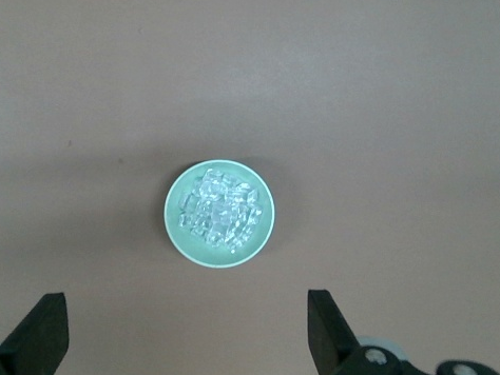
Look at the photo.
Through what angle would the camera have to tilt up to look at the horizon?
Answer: 79 deg
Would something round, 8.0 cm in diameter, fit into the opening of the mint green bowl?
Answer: Yes
